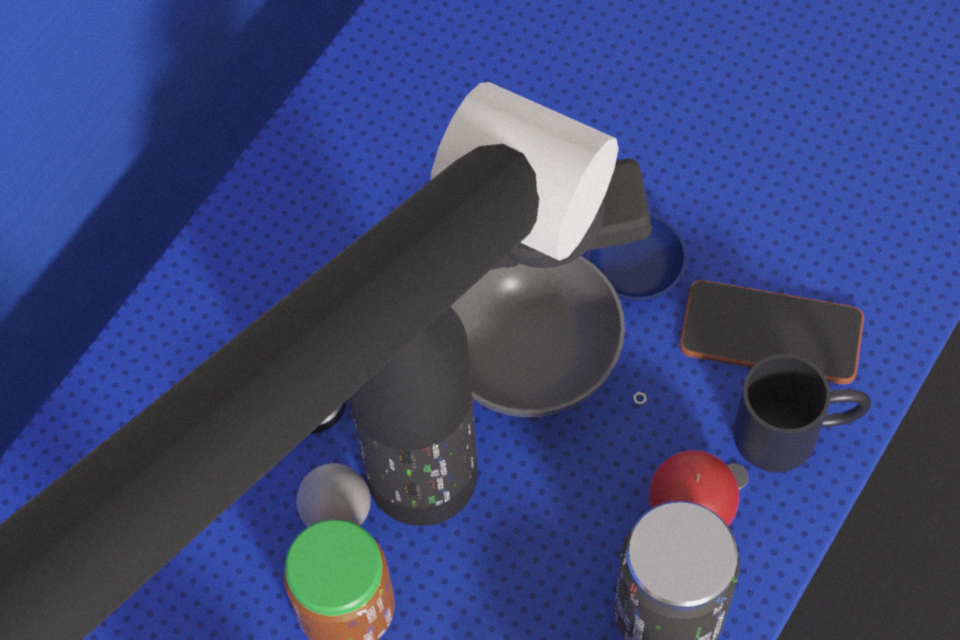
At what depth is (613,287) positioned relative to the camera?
57.18 inches

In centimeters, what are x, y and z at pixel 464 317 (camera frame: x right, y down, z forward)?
(-1.3, -0.2, 148.1)

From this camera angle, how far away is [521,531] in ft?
4.65

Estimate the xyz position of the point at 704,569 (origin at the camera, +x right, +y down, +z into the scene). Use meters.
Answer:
(0.155, 0.172, 1.255)

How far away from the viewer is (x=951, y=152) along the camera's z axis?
5.117ft

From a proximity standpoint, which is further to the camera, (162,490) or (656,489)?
(656,489)

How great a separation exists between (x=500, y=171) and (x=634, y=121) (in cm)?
79.4

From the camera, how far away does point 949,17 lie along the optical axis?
5.323ft

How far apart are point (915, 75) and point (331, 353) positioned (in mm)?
1022

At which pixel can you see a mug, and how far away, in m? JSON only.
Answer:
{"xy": [788, 405], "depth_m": 1.454}

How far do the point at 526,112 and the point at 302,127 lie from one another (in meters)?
0.78

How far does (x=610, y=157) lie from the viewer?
84.9 cm

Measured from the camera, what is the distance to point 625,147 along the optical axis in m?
1.57

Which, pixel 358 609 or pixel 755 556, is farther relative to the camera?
pixel 755 556

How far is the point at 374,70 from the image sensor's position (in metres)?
1.61

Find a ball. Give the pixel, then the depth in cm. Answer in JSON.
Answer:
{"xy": [333, 495], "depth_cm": 137.5}

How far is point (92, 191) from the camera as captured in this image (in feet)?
5.26

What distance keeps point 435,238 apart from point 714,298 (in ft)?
2.50

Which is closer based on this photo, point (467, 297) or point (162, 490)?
point (162, 490)
